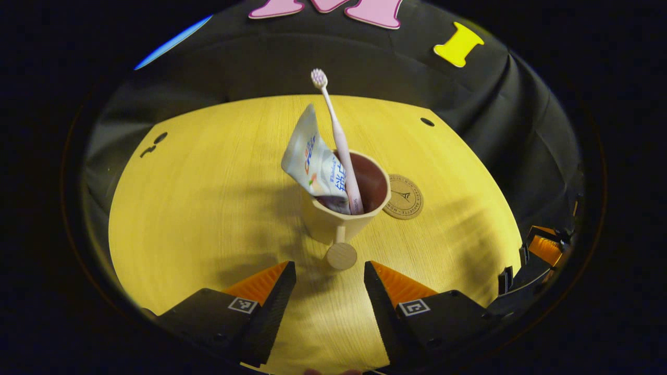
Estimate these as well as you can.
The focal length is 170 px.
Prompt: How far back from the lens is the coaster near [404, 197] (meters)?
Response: 0.260 meters

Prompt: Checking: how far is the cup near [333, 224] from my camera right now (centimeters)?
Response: 13.2 centimeters

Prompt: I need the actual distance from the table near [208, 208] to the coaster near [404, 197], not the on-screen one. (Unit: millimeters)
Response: 311 millimeters

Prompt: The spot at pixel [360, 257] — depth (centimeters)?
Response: 19.6 centimeters

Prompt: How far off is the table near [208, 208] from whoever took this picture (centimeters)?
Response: 19.7 centimeters

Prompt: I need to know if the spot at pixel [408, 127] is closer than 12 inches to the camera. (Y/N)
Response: N

